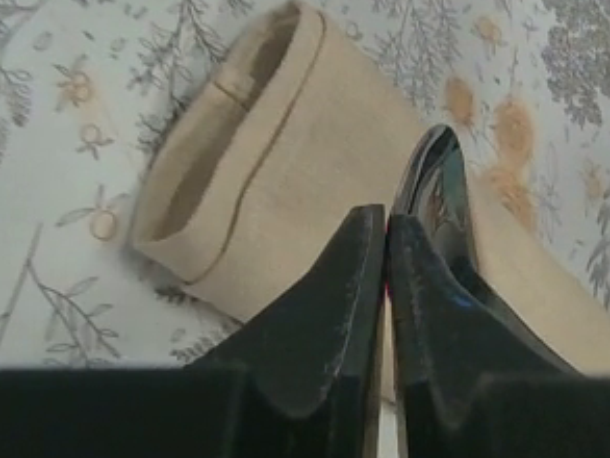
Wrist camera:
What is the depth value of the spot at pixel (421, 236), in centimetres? 12.8 centimetres
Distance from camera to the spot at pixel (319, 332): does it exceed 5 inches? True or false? False
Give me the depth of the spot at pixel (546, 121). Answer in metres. 0.395 metres
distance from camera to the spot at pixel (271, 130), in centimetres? 25.5 centimetres
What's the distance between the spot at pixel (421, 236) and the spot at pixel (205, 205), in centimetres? 12.5 centimetres
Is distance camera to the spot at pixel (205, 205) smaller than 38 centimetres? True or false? True
